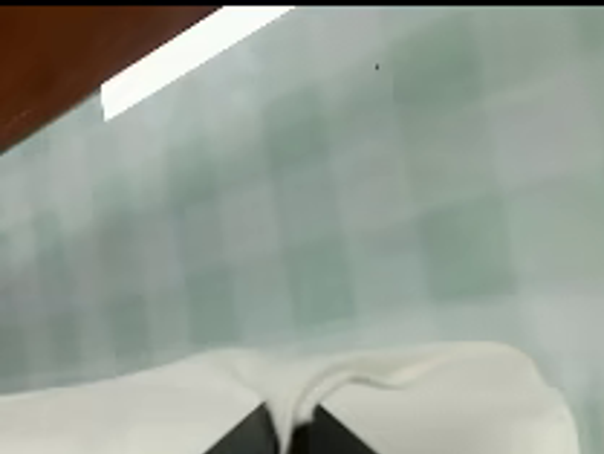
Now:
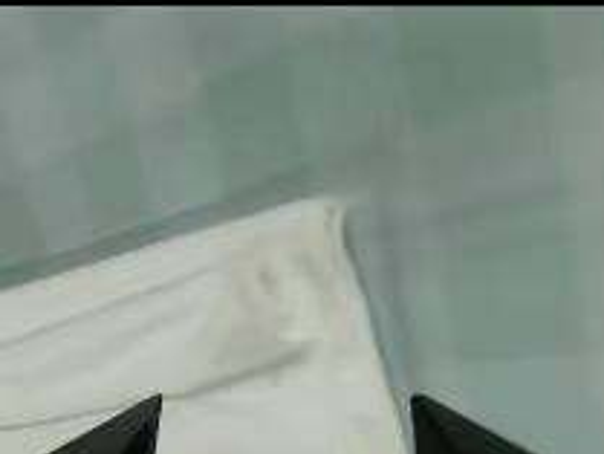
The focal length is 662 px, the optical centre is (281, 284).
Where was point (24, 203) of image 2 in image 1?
[222, 287]
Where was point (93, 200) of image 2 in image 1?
[293, 293]
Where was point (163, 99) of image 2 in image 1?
[382, 213]
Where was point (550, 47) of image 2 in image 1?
out of view
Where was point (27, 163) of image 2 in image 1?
[233, 253]
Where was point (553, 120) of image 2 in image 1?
out of view
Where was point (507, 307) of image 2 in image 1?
out of view
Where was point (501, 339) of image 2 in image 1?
out of view
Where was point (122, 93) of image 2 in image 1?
[342, 204]
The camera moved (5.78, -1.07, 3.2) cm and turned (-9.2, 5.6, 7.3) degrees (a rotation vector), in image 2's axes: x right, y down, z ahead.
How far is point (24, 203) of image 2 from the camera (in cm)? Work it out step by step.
In image 1: (222, 287)
Lens distortion: small
Corrected for the turn = (222, 287) rotated by (9.2, -5.6, -7.3) degrees = (149, 191)
Parallax in x = 149 − 24 = 125 px
Pixels from centre = 149 − 281 = -132 px
Depth = (focal length × move right − pixels from centre × move ahead) ÷ parallax = (662 × 5.78 − (-132) × 3.2) ÷ 125 = (3826.36 − (-422.4)) ÷ 125 = 4248.76 ÷ 125 = 34.0 cm
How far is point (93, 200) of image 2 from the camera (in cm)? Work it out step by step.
In image 1: (293, 293)
Lens distortion: small
Corrected for the turn = (293, 293) rotated by (9.2, -5.6, -7.3) degrees = (222, 189)
Parallax in x = 222 − 93 = 129 px
Pixels from centre = 222 − 281 = -59 px
Depth = (focal length × move right − pixels from centre × move ahead) ÷ parallax = (662 × 5.78 − (-59) × 3.2) ÷ 129 = (3826.36 − (-188.8)) ÷ 129 = 4015.16 ÷ 129 = 31.1 cm
